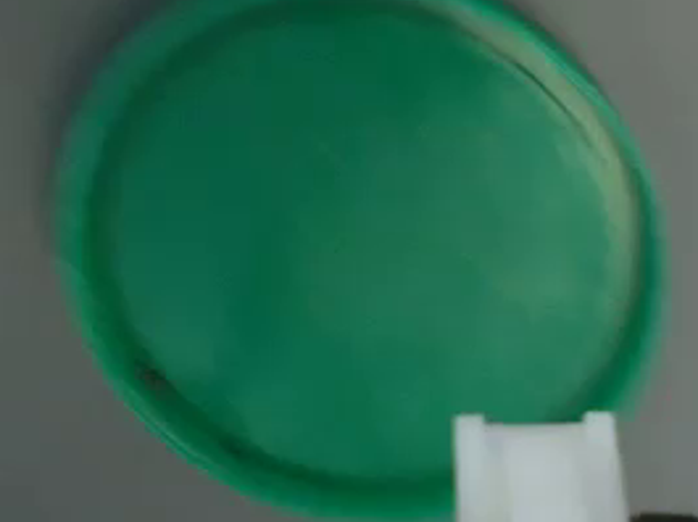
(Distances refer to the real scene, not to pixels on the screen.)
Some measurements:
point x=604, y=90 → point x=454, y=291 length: 37 mm
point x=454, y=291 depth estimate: 233 mm
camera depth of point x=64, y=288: 247 mm
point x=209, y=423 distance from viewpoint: 251 mm
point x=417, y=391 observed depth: 242 mm
